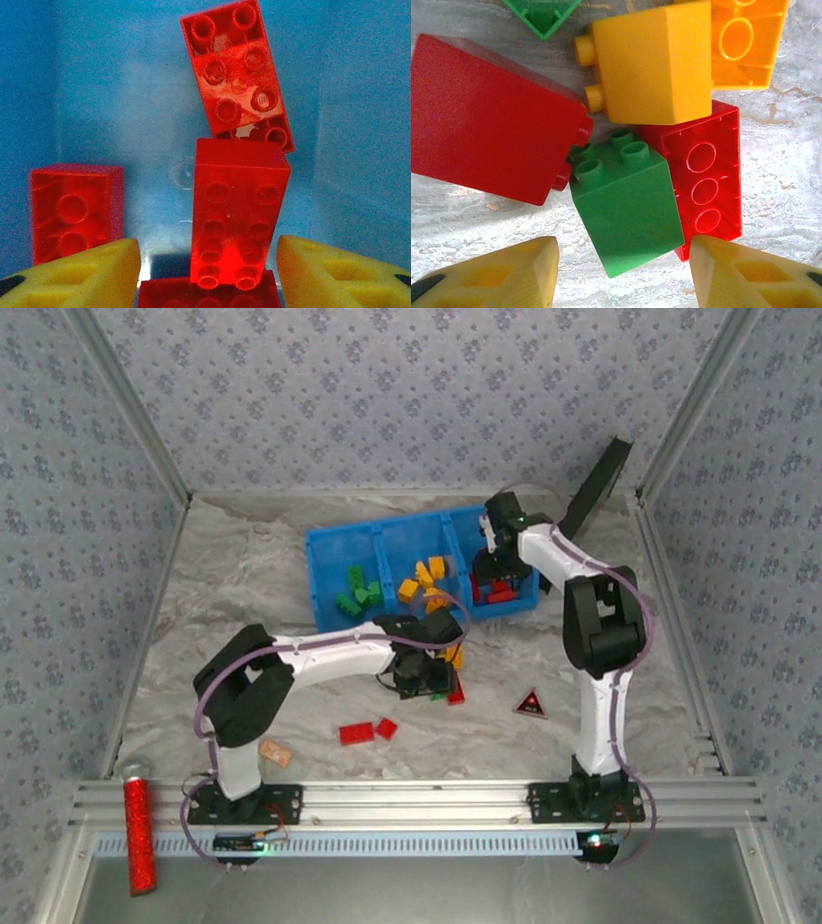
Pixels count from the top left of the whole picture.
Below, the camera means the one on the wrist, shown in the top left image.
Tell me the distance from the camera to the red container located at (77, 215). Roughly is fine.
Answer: 10 centimetres
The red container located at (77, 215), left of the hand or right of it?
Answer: left
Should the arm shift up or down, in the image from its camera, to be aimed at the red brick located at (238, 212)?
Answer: up
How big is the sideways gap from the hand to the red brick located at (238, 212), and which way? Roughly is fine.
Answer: 1 centimetre to the right
